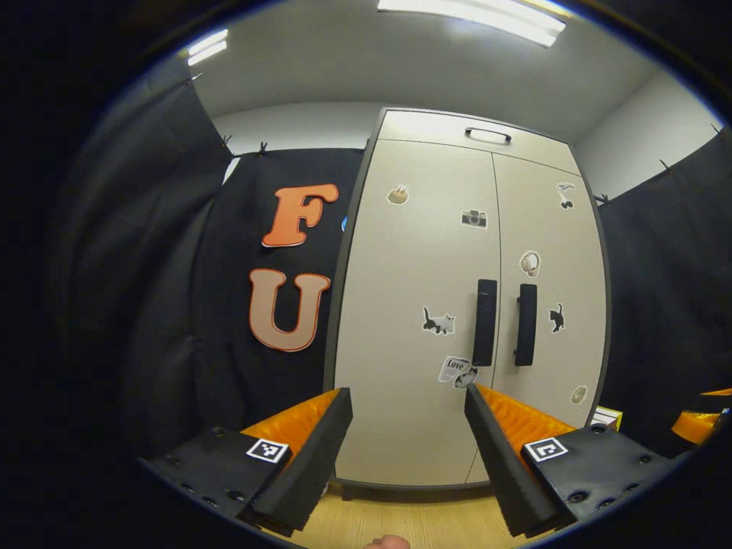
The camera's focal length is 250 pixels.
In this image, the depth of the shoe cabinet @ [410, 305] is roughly 38.5 cm.
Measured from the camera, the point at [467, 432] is 31.1 cm away.
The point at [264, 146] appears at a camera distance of 105.2 cm.
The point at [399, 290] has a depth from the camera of 39.4 cm.
